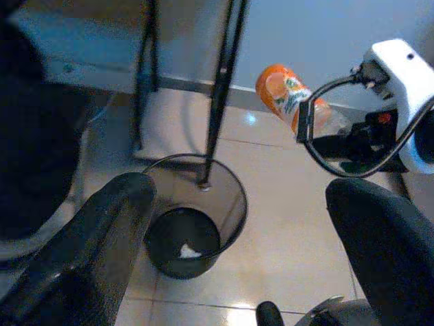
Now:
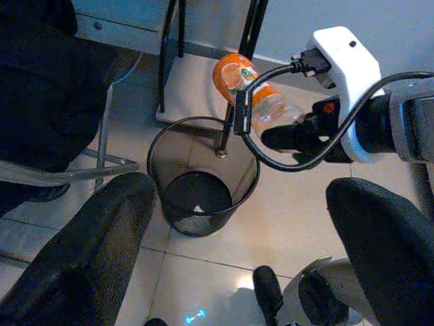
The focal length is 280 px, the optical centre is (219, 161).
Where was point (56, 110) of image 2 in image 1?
[23, 168]
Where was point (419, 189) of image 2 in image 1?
hidden
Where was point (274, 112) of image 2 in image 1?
moved
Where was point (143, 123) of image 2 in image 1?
[121, 162]
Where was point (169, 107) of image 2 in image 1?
[147, 144]
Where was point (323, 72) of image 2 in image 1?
moved
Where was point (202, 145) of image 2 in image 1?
[185, 179]
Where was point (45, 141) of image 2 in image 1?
[11, 205]
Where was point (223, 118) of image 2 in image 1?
[203, 150]
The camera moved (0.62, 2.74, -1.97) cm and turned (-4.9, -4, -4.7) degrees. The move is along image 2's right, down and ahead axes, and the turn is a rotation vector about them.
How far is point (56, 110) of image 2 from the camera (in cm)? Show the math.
Match in image 1: (23, 168)
Lens distortion: small
Without the rotation = (23, 168) rotated by (4.9, 4, 4.7) degrees = (51, 130)
Disparity in y = 130 − 110 = 20 px
Pixels from centre = 130 − 161 = -31 px
Depth = (focal length × move down − pixels from centre × move ahead) ÷ disparity = (280 × 2.74 − (-31) × (-1.97)) ÷ 20 = (767.2 − 61.07) ÷ 20 = 706.13 ÷ 20 = 35.3 cm
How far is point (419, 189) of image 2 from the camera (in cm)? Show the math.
Match in image 1: hidden, so can't triangulate
Depth by eye ≈ 93.7 cm
